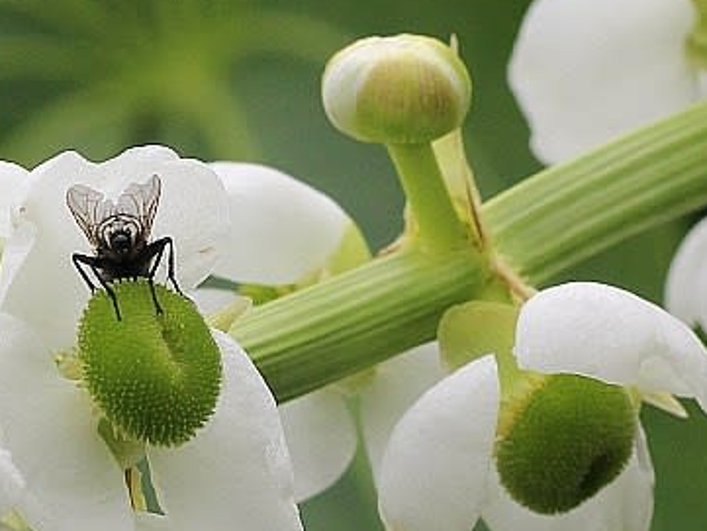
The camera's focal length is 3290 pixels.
> How much is the distance from the white petal cluster at 471,418 to the textured green sphere at 149,363?
a. 0.021 m b. 0.049 m c. 0.032 m d. 0.075 m
a. 0.021 m
> Please report the distance between the lens and the textured green sphere at 149,363.
a. 0.112 m b. 0.170 m
b. 0.170 m
> Measure the straight-line distance from the fly at 120,238 to the white flower at 67,422. Report lengths in metres.
0.010 m.
